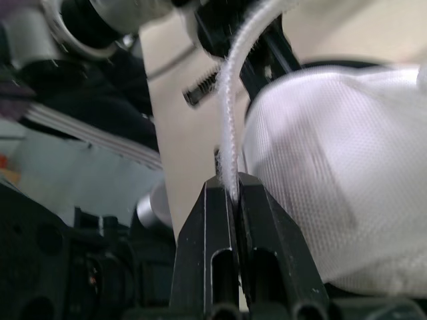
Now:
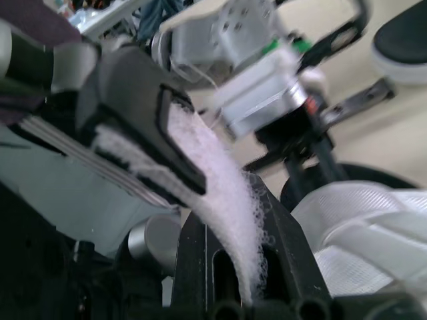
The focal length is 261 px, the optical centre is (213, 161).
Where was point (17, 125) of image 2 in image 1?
[25, 118]
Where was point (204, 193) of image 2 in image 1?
on the gripper
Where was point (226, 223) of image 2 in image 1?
moved
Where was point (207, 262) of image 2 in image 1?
on the gripper
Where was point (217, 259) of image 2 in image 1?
on the gripper
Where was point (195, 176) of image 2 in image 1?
on the gripper
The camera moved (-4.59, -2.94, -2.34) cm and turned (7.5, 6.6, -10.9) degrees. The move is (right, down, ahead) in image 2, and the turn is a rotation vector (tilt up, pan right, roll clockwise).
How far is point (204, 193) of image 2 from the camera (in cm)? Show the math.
Same point in image 1: it moves with the camera, so can't triangulate
Estimated depth ≈ 7.0 cm
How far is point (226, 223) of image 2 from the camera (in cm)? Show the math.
Same point in image 1: it moved, so can't triangulate
Estimated depth ≈ 6.8 cm
